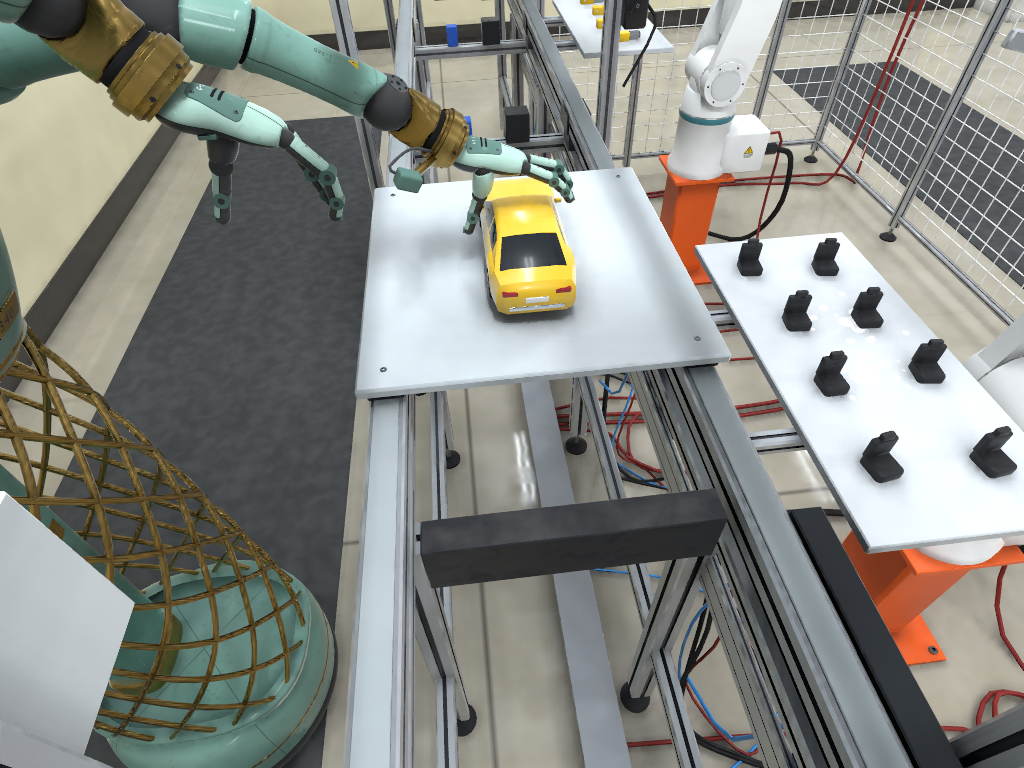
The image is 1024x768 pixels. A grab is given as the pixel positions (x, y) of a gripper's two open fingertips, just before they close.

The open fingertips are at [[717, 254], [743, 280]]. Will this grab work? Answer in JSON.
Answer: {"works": false, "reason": "misses"}

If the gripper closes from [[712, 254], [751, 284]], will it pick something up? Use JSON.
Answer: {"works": false, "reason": "misses"}

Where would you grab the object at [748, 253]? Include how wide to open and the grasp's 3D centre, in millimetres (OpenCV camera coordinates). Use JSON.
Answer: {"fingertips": [[725, 261], [772, 261]], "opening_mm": 62, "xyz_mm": [320, -165, 800]}

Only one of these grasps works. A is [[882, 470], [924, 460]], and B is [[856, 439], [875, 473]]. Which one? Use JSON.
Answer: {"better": "B", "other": "slips"}

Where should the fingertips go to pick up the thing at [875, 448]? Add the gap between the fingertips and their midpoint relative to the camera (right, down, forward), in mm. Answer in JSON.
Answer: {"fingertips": [[857, 463], [897, 452]], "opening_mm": 46, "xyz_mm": [354, 72, 573]}

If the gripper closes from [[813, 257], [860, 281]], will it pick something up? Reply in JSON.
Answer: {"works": false, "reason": "slips"}

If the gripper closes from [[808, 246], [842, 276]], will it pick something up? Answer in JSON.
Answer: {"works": true}

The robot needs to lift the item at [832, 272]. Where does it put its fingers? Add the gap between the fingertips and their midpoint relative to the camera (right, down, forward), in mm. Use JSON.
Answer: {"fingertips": [[802, 249], [847, 273]], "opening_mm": 69, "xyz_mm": [420, -165, 795]}

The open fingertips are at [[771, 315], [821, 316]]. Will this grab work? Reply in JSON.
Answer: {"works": true}

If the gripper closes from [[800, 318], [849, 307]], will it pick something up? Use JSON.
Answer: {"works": false, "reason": "slips"}

